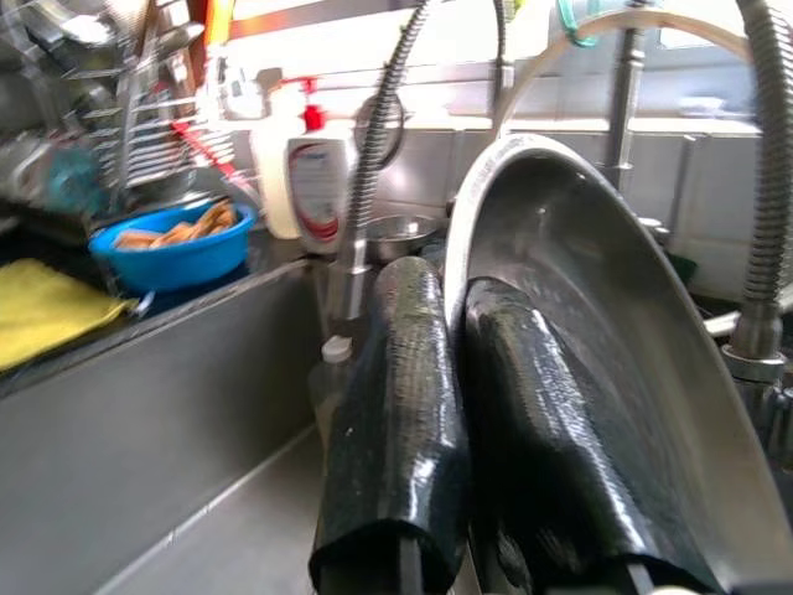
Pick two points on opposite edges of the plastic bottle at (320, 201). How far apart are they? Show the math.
Real size ≈ 15.8 cm
Opposite edges: (320, 108), (320, 253)
Size in pixels = 253 − 108 = 145 px
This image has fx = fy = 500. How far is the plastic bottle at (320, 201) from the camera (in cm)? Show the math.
Depth = focal length × real size / size in pixels = 500 × 15.8 / 145 = 54.5 cm
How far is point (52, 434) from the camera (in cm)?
39.8
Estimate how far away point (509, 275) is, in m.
0.171
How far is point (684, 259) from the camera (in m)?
0.365
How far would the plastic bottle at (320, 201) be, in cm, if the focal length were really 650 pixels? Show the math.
Depth = focal length × real size / size in pixels = 650 × 15.8 / 145 = 70.8 cm
